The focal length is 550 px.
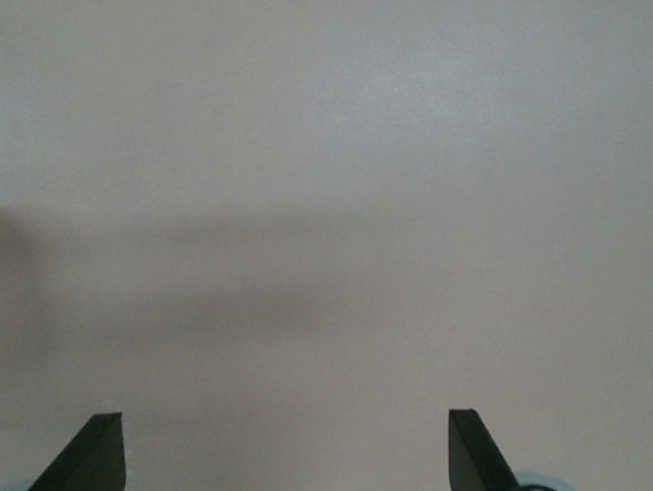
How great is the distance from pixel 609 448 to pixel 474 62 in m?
0.451

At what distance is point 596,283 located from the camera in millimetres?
590

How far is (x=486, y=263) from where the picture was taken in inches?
23.23

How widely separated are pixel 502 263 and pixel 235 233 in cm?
28.6

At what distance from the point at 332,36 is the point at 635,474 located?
1.918 feet

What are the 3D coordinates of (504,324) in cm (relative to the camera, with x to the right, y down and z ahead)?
(19.2, 8.5, 60.2)

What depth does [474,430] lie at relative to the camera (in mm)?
140

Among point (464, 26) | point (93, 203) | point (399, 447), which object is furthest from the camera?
point (399, 447)

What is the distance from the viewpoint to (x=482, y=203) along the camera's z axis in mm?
579

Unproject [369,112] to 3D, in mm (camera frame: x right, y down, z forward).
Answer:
(45, -138, 565)

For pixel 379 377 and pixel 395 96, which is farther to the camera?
pixel 379 377

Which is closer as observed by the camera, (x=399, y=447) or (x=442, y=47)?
(x=442, y=47)

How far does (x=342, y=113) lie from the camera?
0.566 meters

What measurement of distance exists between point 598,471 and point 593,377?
11.2cm

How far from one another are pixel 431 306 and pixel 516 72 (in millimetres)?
259

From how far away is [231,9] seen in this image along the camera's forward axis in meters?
0.551

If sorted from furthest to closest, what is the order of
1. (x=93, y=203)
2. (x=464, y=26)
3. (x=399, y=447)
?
(x=399, y=447)
(x=93, y=203)
(x=464, y=26)

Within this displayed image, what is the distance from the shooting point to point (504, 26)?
21.47 inches

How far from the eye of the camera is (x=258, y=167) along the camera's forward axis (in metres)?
0.579

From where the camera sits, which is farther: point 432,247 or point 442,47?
point 432,247

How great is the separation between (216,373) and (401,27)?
42.0cm

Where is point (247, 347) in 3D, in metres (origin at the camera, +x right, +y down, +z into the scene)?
(-0.088, 0.112, 0.616)

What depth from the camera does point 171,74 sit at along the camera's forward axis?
56.4 cm
